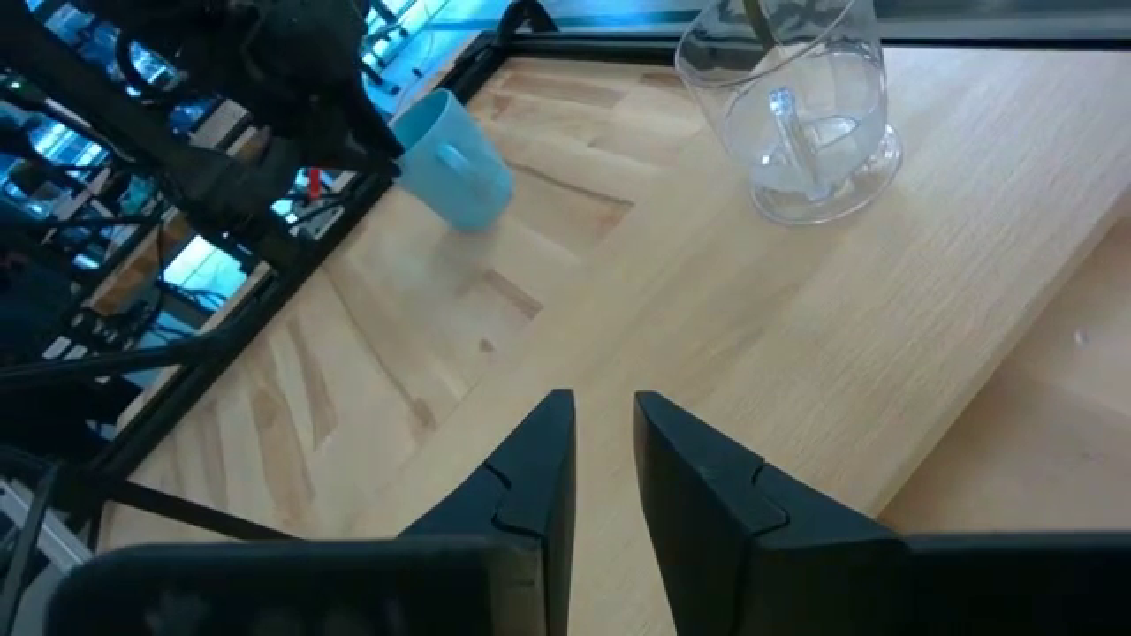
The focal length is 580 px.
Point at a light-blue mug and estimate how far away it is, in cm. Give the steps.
Location: (456, 177)
Edge pixels: (405, 112), (492, 221)
Apparent size = √((492 - 405)² + (221 - 112)²) = 139 px
Physical size ≈ 12.4 cm
Distance from the camera = focal length × physical size / apparent size = 580 × 12.4 / 139 = 51.7 cm
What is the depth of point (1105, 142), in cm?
20.4
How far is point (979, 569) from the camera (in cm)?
3.6
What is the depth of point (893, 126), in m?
0.26
